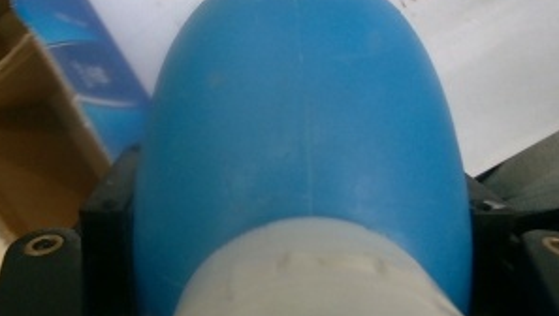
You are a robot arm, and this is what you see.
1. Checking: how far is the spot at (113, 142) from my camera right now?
Somewhere near 0.259 m.
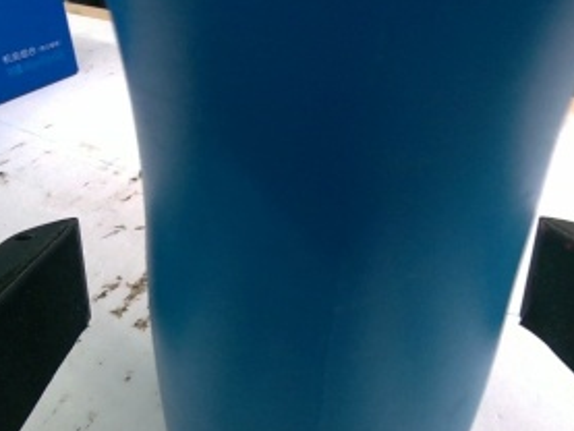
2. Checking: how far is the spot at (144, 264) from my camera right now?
Somewhere near 0.188 m.
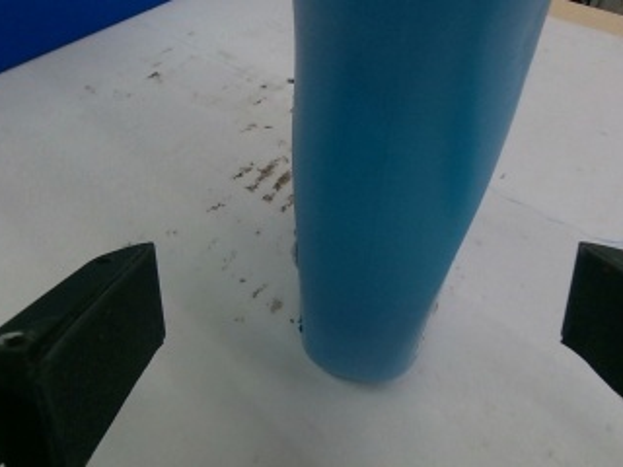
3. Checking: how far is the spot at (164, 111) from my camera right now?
Somewhere near 0.258 m.
